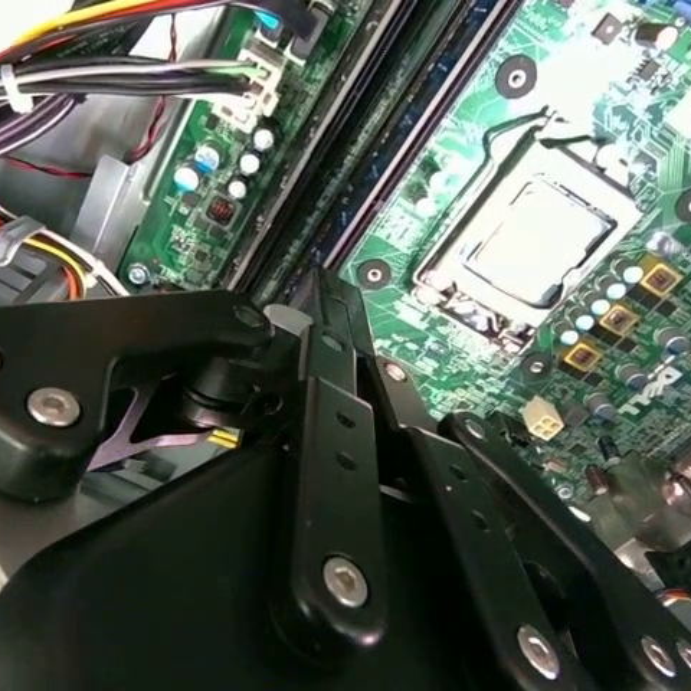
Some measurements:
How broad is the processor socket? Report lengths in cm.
about 6.5 centimeters
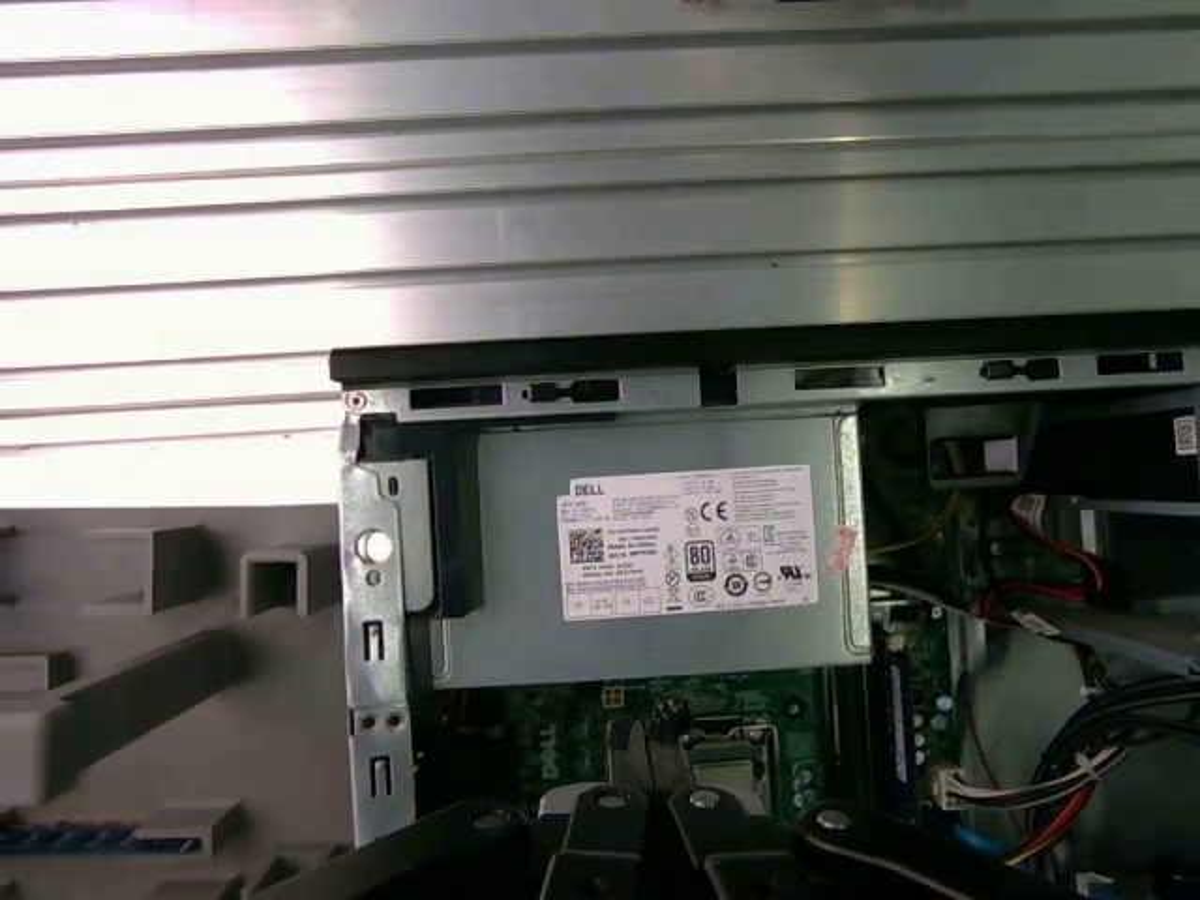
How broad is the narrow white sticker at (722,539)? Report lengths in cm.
about 4.2 centimeters
